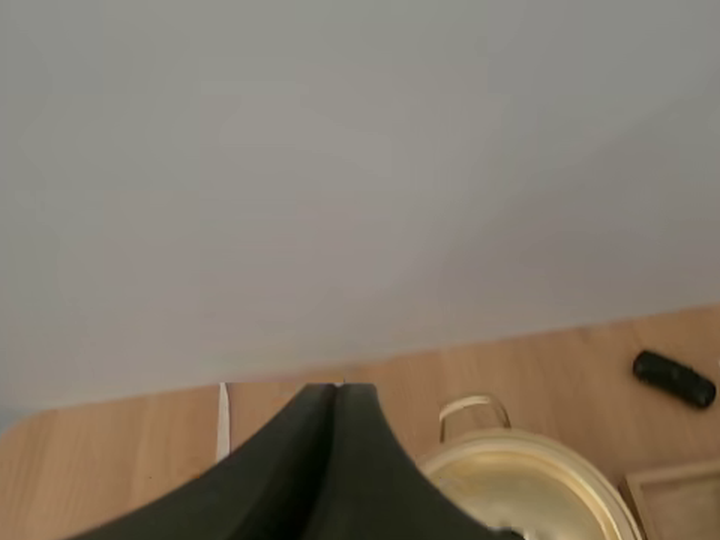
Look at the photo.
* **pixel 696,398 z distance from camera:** 47.1 cm.
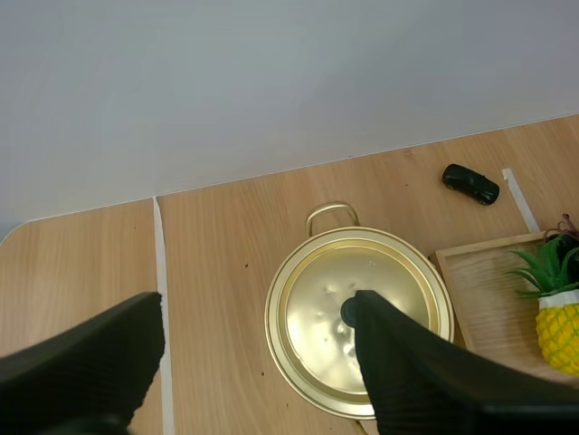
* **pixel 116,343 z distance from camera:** 8.7 cm.
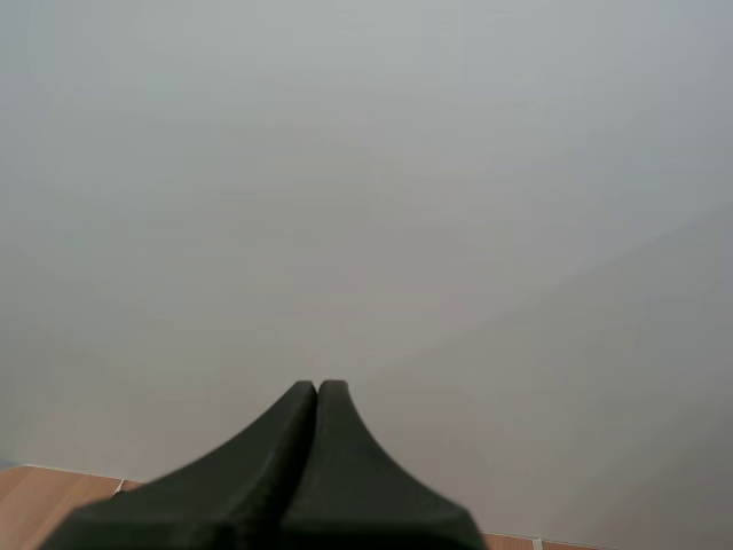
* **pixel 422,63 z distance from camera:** 31.7 cm.
